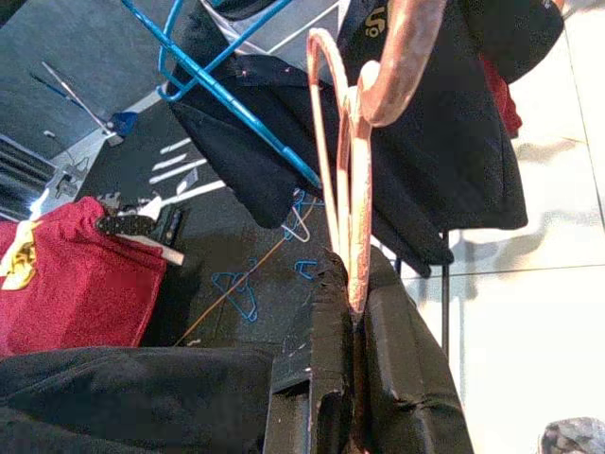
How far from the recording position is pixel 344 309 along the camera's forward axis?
7.4cm

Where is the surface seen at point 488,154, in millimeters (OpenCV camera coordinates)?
(295, -116, 620)

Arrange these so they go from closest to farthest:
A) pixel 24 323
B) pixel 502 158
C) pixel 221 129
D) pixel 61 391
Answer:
1. pixel 61 391
2. pixel 221 129
3. pixel 502 158
4. pixel 24 323

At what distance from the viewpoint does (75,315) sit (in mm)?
1076

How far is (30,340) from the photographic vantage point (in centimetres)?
105.2

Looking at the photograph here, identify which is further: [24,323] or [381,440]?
[24,323]

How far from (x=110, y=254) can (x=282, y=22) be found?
3.169 ft

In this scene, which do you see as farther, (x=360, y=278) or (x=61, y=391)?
(x=61, y=391)

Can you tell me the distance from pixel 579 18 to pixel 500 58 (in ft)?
2.823

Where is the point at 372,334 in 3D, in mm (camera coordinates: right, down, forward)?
(12, 19, 67)

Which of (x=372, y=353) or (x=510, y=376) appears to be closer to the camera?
(x=372, y=353)

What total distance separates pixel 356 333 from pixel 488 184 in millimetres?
677

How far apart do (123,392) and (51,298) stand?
1021mm

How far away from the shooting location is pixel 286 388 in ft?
0.211

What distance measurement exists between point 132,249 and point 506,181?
3.478 feet

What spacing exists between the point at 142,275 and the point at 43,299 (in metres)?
0.273

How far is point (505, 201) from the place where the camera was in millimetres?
733

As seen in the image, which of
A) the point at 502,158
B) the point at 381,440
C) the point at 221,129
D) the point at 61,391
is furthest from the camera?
the point at 502,158

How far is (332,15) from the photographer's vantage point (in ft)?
1.553

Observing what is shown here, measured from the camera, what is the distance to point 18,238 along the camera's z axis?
119.3 centimetres

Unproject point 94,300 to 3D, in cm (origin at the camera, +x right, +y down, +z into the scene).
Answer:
(-61.6, 21.5, 110.8)

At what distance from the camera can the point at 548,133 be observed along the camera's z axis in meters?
0.993

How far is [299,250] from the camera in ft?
4.004
